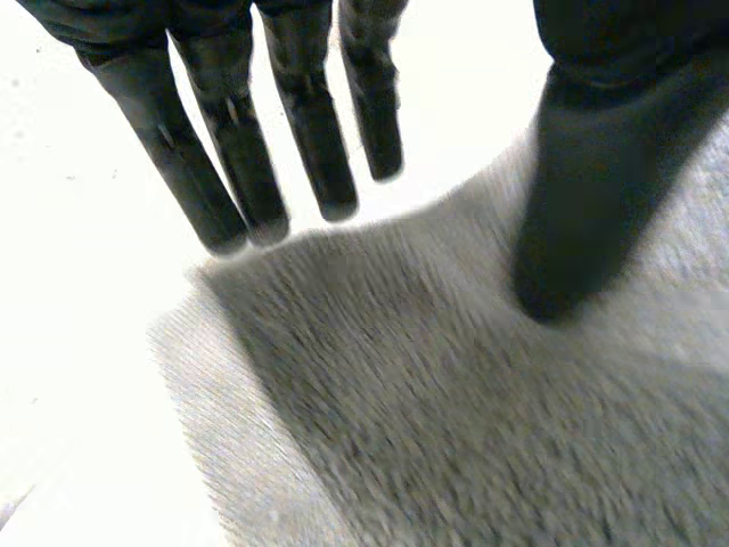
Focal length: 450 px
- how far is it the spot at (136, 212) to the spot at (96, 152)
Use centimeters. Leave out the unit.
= 6
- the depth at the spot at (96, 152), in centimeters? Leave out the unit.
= 41
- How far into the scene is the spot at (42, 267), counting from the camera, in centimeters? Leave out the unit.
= 40
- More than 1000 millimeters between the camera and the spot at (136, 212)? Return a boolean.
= False
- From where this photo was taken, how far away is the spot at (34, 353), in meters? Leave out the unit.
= 0.40
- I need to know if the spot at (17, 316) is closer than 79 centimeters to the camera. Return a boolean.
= True
